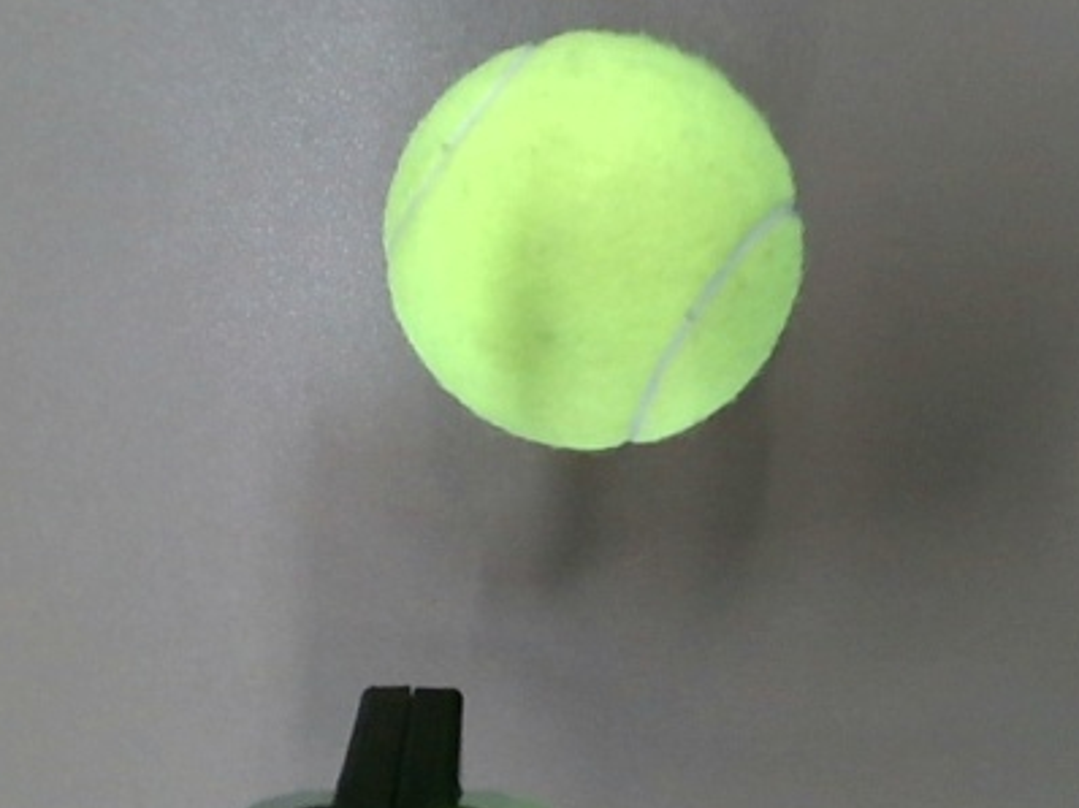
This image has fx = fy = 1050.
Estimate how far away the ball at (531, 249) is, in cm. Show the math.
Actual span ≈ 6.3 cm
Opposite edges: (388, 271), (796, 209)
Apparent span = √((796 − 388)² + (271 − 209)²) = 413 px
Distance = focal length × actual span ÷ apparent span = 1050 × 6.3 ÷ 413 = 16.0 cm
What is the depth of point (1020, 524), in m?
0.200
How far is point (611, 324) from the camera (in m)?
0.154
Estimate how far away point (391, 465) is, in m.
0.204
